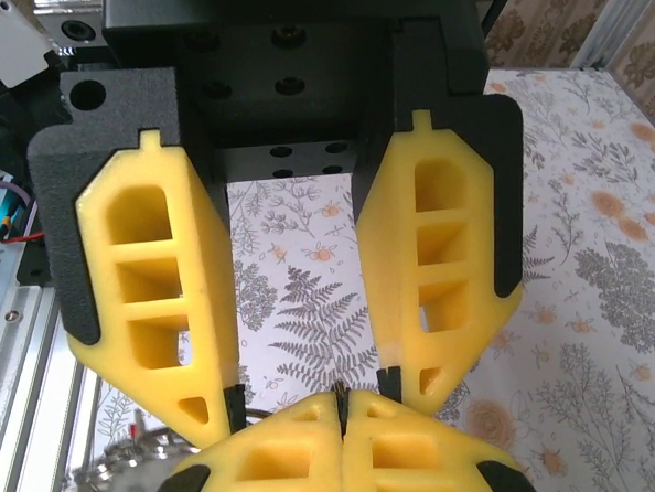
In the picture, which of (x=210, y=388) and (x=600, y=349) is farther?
(x=600, y=349)

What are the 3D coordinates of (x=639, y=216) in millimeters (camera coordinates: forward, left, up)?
(501, -372, 35)

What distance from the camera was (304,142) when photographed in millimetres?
121

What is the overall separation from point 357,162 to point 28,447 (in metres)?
0.34

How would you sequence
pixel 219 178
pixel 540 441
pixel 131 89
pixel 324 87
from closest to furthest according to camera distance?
pixel 131 89 < pixel 324 87 < pixel 219 178 < pixel 540 441

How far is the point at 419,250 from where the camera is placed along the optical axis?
9.2 cm

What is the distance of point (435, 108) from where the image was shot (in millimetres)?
81

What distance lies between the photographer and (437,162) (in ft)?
0.27

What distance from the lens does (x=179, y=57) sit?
8.6cm

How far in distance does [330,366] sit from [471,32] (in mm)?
319

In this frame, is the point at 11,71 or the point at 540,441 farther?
the point at 540,441

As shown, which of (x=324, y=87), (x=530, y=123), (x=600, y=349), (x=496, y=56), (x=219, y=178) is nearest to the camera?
(x=324, y=87)

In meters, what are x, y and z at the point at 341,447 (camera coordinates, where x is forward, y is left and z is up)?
(0.068, -0.002, -0.032)

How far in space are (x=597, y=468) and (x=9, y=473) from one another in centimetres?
44.1

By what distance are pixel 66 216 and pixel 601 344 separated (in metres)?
0.45

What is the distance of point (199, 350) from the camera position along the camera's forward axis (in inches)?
3.20

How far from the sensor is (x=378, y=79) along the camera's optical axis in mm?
91

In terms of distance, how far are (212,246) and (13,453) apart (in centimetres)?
33.2

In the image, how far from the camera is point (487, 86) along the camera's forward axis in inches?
24.80

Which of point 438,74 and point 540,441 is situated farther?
point 540,441

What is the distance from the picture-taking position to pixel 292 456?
72 millimetres

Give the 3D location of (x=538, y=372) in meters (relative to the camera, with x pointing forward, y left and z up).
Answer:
(0.377, -0.189, -0.113)
